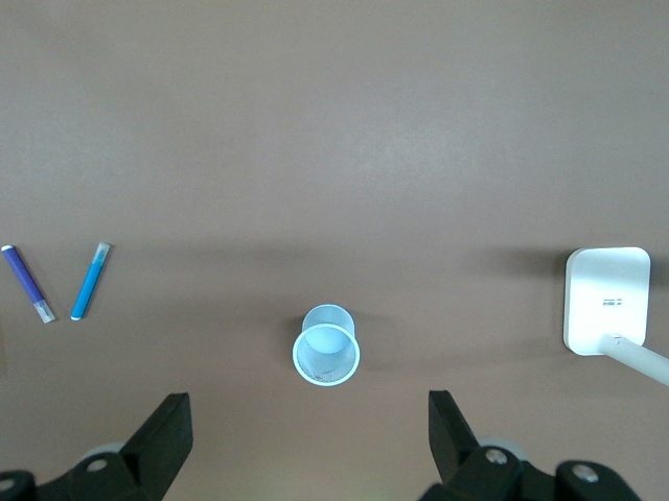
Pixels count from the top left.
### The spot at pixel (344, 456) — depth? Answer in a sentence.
The distance from the camera to the spot at pixel (344, 456) is 674 mm.

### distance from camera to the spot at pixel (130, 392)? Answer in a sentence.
Judging by eye, the spot at pixel (130, 392) is 662 mm from the camera.

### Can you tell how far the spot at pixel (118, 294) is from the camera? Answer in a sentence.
Measured from the camera, the spot at pixel (118, 294) is 636 mm away.

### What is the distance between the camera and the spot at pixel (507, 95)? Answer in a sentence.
The camera sees the spot at pixel (507, 95) at a depth of 582 mm.

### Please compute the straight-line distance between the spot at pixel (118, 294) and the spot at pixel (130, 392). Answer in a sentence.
The vector from the spot at pixel (118, 294) to the spot at pixel (130, 392) has a length of 167 mm.

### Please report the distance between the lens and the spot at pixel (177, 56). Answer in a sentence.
Along the camera's viewing axis, the spot at pixel (177, 56) is 581 mm out.

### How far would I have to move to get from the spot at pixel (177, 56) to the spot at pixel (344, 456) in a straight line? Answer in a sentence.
Measured point to point, the spot at pixel (177, 56) and the spot at pixel (344, 456) are 678 mm apart.

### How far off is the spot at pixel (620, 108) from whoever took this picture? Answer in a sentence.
The spot at pixel (620, 108) lies at roughly 583 mm from the camera.

